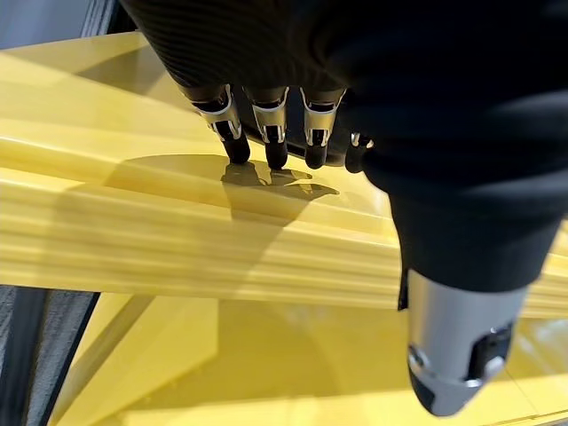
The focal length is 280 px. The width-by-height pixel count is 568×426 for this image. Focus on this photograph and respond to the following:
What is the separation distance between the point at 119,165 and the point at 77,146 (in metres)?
0.017

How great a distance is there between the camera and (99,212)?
11.0 cm

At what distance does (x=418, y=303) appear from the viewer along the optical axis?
0.233 ft

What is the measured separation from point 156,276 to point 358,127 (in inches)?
4.15

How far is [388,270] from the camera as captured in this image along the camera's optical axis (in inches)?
5.69

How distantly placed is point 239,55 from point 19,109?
4.42 inches

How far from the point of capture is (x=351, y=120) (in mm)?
62

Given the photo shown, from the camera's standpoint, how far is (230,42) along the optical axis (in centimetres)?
7.2

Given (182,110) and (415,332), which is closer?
(415,332)

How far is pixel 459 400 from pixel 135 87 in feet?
0.787

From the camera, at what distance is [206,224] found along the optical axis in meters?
0.120

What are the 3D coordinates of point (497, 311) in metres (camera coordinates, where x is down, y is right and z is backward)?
(0.018, 0.046, -0.062)

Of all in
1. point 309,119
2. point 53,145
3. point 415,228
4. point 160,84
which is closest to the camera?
point 415,228

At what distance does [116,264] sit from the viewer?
0.119 meters

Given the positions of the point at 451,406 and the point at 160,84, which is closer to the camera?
the point at 451,406

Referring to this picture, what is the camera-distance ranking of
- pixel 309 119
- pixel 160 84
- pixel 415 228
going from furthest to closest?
pixel 160 84 → pixel 309 119 → pixel 415 228

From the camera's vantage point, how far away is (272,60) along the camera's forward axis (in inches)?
3.06

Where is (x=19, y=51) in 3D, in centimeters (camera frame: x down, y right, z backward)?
(-11.9, -18.2, -18.2)

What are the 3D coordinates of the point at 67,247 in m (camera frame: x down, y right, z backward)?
(0.007, -0.090, -0.113)

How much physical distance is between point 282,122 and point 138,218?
9.0cm

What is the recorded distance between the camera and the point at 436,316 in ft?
0.223

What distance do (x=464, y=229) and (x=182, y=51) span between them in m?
0.087

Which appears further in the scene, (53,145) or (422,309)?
(53,145)
